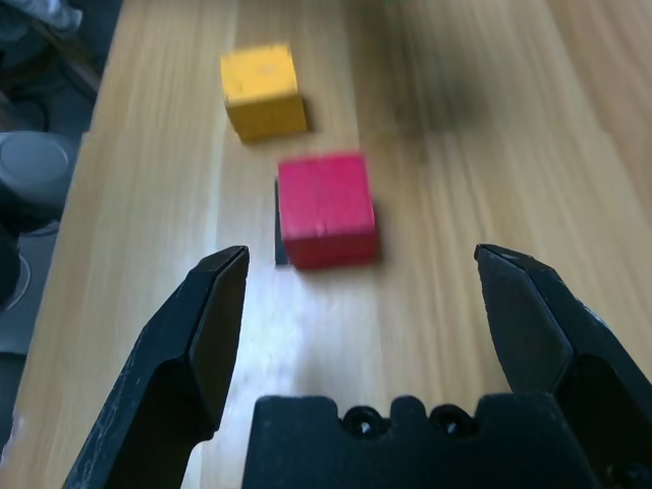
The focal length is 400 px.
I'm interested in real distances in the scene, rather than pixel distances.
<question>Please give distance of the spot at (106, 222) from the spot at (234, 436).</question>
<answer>135mm.</answer>
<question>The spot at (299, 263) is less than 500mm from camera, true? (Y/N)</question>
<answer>Y.</answer>
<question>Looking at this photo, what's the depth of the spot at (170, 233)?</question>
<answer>215mm.</answer>
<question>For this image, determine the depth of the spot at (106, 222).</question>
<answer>221mm.</answer>
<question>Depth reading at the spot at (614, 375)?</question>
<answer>71mm.</answer>
